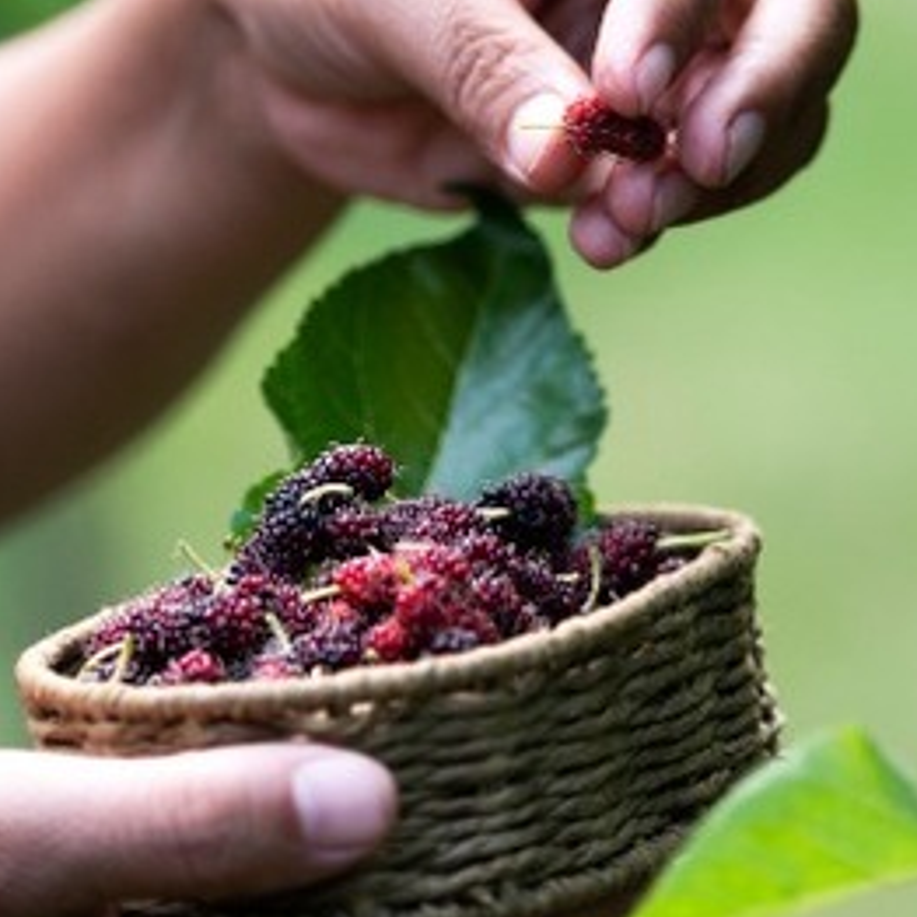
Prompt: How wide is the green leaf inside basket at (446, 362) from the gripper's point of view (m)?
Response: Best guess: 0.066 meters.

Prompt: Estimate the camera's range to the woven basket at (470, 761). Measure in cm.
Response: It's roughly 84.2 centimeters from the lens.

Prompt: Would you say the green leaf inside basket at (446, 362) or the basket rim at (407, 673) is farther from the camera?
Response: The green leaf inside basket is deeper.

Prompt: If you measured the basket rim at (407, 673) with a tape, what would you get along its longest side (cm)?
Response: Around 12.6 centimeters, longest side.

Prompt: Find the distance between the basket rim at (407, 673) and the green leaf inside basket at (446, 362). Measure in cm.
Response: It comes to 17.5 centimeters.

